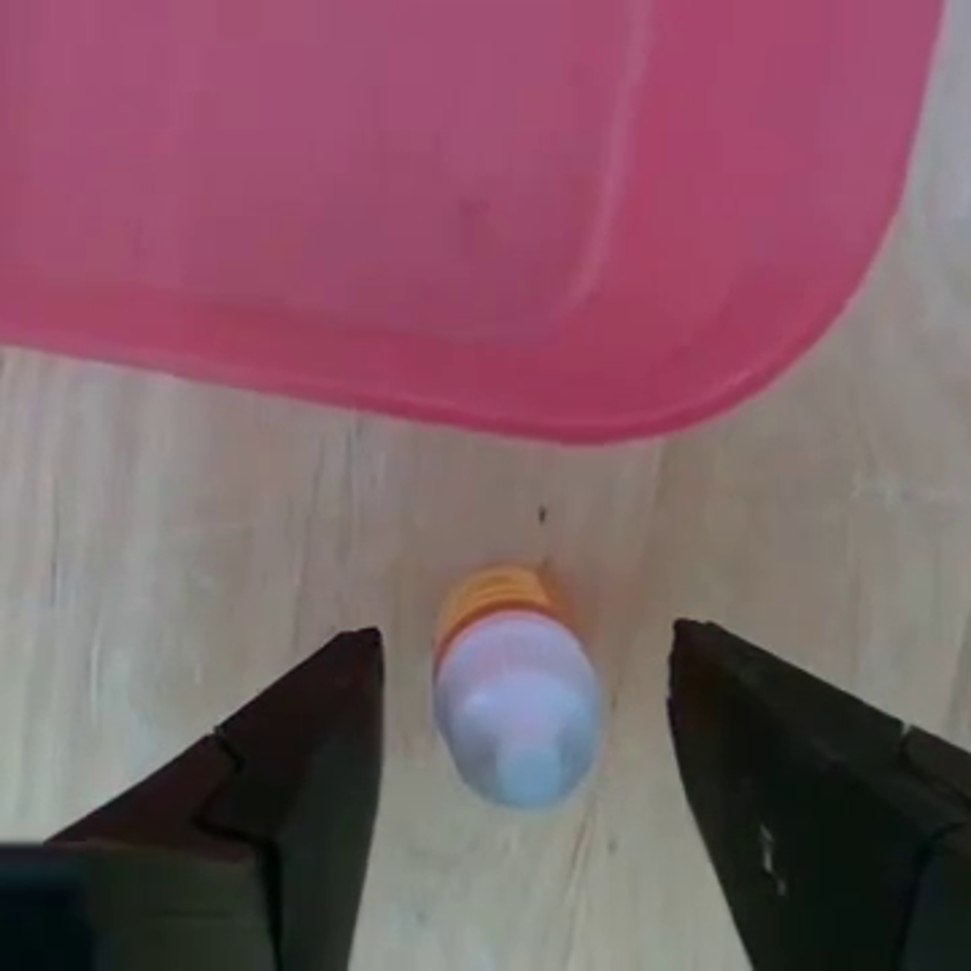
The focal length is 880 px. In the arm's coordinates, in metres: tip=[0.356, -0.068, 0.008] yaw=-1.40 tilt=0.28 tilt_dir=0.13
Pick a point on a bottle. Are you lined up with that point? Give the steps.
Bottle: at (519, 699)
Spot straight below the gripper: (519, 645)
Offset right in the picture ≈ -0.002 m
Offset up in the picture ≈ -0.001 m
Picture right, in the arm's axes = (cos(yaw), sin(yaw)) = (cos(-1.40), sin(-1.40)) = (0.170, -0.985)
Picture up, in the arm's axes = (-sin(yaw), cos(yaw)) = (0.985, 0.170)
Move = offset right × picture right + offset up × picture up = -0.002 × (0.170, -0.985) + (-0.001) × (0.985, 0.170) = (-0.001, 0.002) m
Target = tip + move = (0.356, -0.068) + (-0.001, 0.002) = (0.355, -0.066) m
Length of the move = √((-0.001)² + 0.002²) = 0.002 m
Lined up (within 0.02 m)? 0.002 < 0.02, so yes
